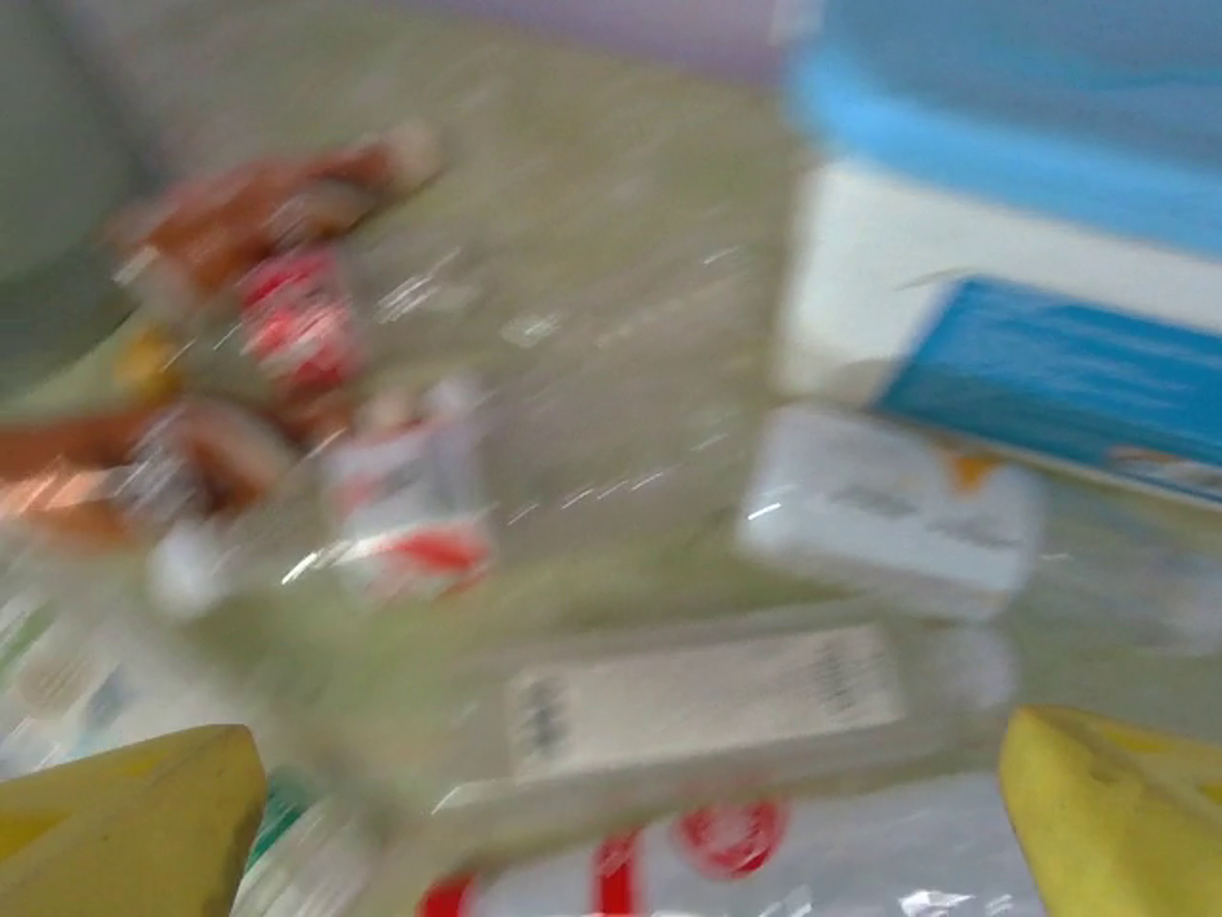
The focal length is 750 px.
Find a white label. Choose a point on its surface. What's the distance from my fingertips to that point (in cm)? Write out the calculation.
Where the fingertips would meet: pixel (630, 751), depth ≈ 9.3 cm
White label: pixel (652, 707), depth ≈ 24.3 cm
Ahead = object depth − fingertip depth = 24.3 − 9.3 = 15.0 cm
Right of the fingertips ≈ 1.0 cm
Down from the fingertips ≈ 4.5 cm
Total distance = √(ahead² + right² + down²) = √(15.0² + 1.0² + 4.5²) = 15.7 cm
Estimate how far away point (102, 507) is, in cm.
27.8
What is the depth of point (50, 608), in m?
0.246
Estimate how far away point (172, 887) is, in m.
0.077
